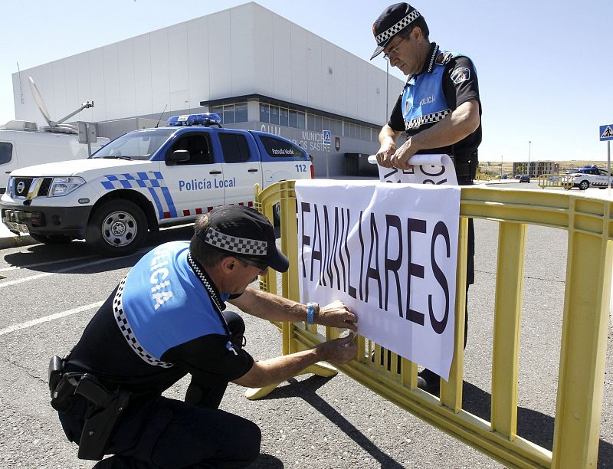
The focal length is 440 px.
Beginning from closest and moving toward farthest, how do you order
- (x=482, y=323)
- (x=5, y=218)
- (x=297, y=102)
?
(x=482, y=323) < (x=5, y=218) < (x=297, y=102)

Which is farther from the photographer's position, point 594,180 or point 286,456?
point 594,180

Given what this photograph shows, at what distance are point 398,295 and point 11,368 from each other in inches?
101

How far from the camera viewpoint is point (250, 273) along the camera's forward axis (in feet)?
5.74

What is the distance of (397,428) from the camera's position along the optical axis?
87.0 inches

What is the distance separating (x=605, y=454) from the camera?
1980 millimetres

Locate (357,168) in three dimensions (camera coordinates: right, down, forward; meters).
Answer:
(3.91, -5.09, 34.06)

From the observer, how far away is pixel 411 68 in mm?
2389

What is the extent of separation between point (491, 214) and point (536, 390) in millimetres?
1669

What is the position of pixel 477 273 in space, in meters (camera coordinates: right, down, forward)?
(2.08, 0.48, 5.38)

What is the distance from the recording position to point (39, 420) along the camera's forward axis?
2287 mm

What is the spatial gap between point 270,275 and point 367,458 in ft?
4.22

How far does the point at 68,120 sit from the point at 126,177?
34.2 meters

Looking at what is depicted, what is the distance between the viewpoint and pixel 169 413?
67.3 inches

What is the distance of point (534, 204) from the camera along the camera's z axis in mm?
1306

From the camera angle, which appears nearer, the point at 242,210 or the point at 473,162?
the point at 242,210

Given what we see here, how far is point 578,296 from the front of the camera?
1223 mm

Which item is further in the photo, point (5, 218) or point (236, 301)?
point (5, 218)

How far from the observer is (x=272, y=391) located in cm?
262

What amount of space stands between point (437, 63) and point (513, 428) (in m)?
1.74

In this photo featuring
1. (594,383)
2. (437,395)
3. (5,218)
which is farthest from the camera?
(5,218)

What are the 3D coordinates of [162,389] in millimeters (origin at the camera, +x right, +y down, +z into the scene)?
(-610, 655, 1873)

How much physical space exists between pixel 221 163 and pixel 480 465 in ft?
20.6
